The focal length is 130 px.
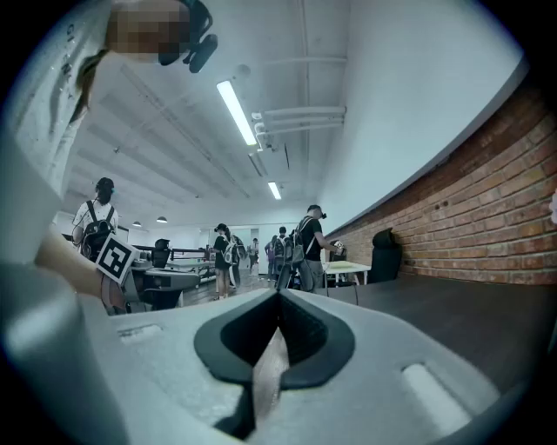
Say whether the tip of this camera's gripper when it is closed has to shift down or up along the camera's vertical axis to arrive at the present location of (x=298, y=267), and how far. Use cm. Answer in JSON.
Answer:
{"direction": "down", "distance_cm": 48.0}

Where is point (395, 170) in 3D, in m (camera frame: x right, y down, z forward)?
(0.888, -0.403, 0.779)

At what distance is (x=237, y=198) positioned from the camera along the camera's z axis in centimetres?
545.8

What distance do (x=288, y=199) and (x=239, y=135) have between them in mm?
3235

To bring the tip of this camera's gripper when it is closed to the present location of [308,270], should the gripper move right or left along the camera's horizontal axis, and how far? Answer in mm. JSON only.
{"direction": "right", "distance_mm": 338}

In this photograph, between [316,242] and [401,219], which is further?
[316,242]

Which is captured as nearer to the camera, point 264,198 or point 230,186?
point 230,186

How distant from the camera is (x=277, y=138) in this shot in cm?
248.9

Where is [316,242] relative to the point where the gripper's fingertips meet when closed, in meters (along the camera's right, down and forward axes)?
(0.432, 0.179, 1.391)

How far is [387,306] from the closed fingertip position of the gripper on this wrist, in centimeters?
61.6

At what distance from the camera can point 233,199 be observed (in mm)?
5458

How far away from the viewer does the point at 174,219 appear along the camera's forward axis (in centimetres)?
525.0

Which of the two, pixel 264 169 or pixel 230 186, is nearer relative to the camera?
pixel 264 169

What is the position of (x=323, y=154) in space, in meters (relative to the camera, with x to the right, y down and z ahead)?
(1.014, -1.614, 2.792)

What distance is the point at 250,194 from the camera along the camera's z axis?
535.5 cm

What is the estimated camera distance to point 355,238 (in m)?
1.961

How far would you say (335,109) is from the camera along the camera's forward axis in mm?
1387

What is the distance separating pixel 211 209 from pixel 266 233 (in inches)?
104.68

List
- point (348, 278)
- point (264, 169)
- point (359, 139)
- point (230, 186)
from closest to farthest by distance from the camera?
point (359, 139) → point (348, 278) → point (264, 169) → point (230, 186)

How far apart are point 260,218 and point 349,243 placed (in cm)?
362.5

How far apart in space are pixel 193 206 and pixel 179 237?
1.550m

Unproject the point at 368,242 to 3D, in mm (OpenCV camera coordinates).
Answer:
(1169, 262, 1538)

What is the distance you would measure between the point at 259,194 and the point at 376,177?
477.6cm

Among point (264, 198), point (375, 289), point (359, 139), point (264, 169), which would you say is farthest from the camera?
point (264, 198)

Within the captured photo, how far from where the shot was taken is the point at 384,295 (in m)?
0.516

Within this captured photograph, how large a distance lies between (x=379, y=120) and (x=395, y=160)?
41.6 cm

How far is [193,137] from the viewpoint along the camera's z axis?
2.319 m
